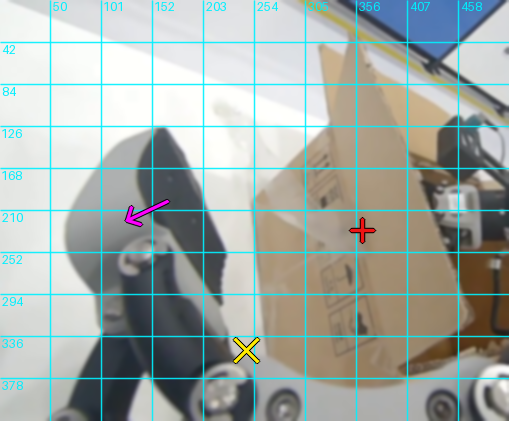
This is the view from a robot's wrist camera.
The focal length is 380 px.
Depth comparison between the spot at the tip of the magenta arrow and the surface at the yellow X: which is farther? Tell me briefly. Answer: Looks like the surface at the yellow X.
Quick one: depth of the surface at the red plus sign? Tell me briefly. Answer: 0.298 meters, roughly.
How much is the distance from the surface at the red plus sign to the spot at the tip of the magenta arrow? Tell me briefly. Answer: About 0.234 meters, straight-line.
